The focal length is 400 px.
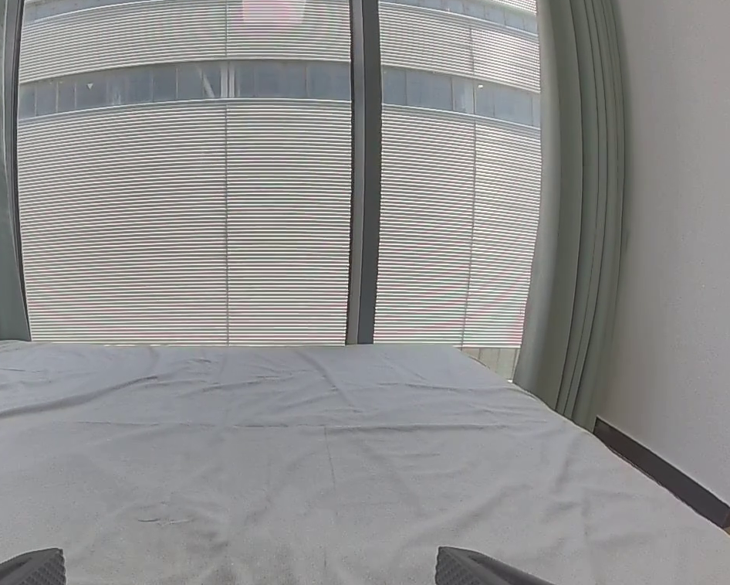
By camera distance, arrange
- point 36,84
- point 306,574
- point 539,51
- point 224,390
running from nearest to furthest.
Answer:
point 306,574, point 224,390, point 36,84, point 539,51

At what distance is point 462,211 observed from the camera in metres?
1.635

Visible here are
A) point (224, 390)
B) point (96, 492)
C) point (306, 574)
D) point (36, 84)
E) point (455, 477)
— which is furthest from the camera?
point (36, 84)

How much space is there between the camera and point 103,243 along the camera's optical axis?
1345 mm

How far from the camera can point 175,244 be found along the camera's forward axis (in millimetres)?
1430

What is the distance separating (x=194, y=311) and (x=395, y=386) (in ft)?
2.821

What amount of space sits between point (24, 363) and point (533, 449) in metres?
1.436

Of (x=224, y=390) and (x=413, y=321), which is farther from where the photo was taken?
(x=413, y=321)

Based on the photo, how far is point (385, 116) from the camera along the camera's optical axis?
5.004 ft

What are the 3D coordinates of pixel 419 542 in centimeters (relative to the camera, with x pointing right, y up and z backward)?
(8.7, -31.9, -47.4)

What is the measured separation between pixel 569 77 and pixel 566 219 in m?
0.570

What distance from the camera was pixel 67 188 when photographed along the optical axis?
4.227 ft

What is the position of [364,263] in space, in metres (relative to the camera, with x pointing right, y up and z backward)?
(0.000, 0.109, -1.526)

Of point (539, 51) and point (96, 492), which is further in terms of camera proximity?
point (539, 51)

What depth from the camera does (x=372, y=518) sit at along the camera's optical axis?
52.3 centimetres

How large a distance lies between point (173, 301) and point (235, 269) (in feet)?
0.915

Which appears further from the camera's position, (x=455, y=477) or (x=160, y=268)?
(x=160, y=268)

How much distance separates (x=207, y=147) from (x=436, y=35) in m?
1.032

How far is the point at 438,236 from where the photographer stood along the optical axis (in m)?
1.619

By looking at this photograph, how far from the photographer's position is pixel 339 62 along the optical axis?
1.554 metres

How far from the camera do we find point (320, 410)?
883mm

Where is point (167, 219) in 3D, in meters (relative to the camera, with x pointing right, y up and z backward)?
(-0.739, 0.302, -1.415)

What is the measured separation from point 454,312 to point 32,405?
1495 millimetres
